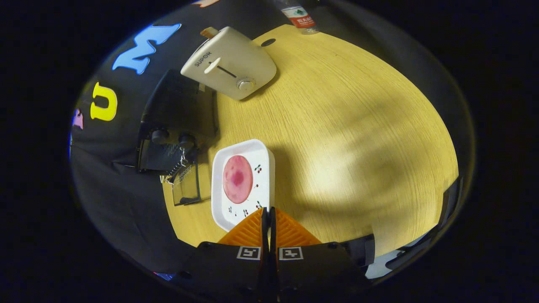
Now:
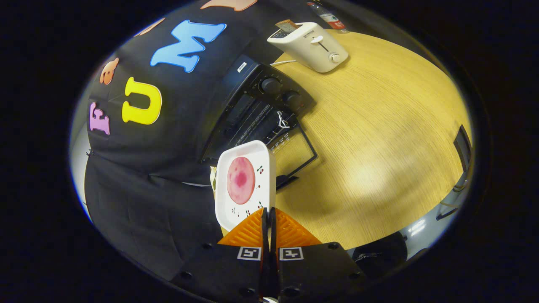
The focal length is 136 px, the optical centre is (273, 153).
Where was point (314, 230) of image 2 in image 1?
[197, 236]
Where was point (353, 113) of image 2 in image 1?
hidden
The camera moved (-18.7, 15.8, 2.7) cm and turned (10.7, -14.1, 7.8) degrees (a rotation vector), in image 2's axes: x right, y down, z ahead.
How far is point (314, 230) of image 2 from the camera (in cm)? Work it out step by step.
Match in image 1: (197, 236)
Lens distortion: too large to triangulate
Depth by eye ≈ 21.3 cm
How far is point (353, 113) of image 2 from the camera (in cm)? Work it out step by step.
Match in image 1: hidden, so can't triangulate
Depth by eye ≈ 23.6 cm
